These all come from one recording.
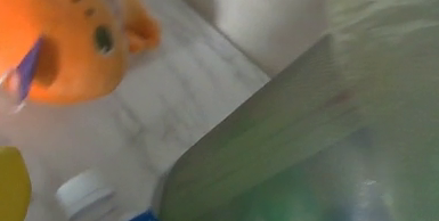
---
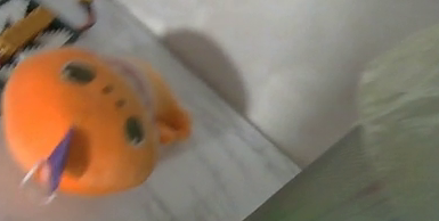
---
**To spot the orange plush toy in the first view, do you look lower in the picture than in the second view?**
No

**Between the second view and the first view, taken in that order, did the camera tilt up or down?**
Down

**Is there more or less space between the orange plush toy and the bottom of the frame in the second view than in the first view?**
Less

